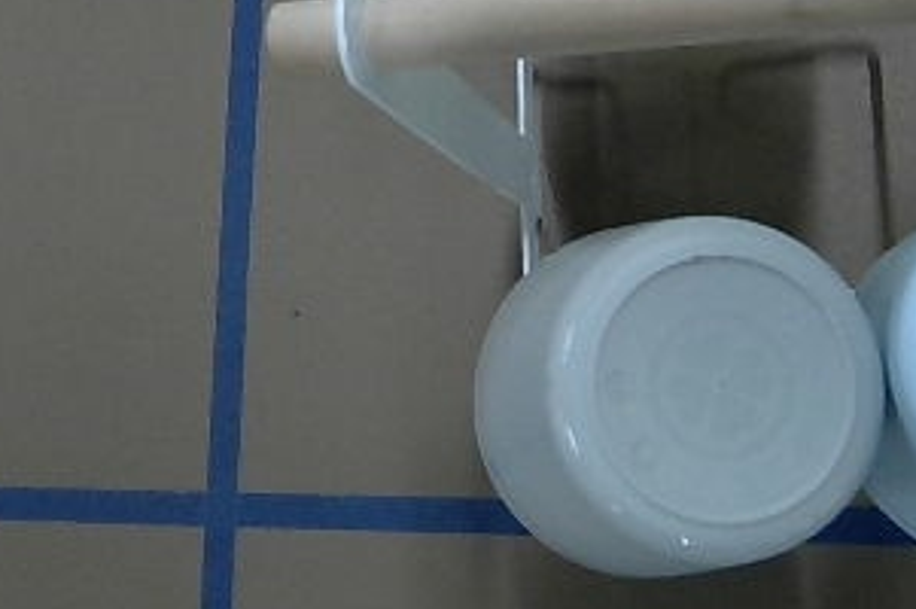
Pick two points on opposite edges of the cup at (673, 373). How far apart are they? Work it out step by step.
Actual span: about 5.6 cm
Edges: (647, 227), (709, 568)
Span in the image = sqrt((709 - 647)^2 + (568 - 227)^2) = 347 px
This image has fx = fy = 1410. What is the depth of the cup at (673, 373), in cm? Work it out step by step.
Distance = focal length * actual span / span in the image = 1410 * 5.6 / 347 = 22.8 cm
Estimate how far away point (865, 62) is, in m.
0.389
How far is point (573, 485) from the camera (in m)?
0.234
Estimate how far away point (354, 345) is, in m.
0.411
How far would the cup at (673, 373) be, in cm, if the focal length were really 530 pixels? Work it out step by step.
Distance = focal length * actual span / span in the image = 530 * 5.6 / 347 = 8.6 cm
